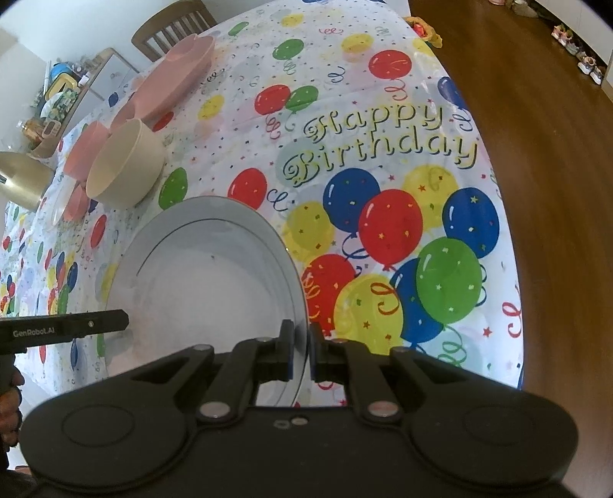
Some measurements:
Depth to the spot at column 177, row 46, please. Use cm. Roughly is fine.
About 39cm.
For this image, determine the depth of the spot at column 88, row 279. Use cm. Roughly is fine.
About 32cm.
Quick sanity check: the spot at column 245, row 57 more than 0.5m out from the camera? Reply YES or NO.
NO.
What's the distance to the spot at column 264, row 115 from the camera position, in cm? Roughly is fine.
About 26cm.
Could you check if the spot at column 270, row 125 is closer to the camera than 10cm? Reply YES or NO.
NO.
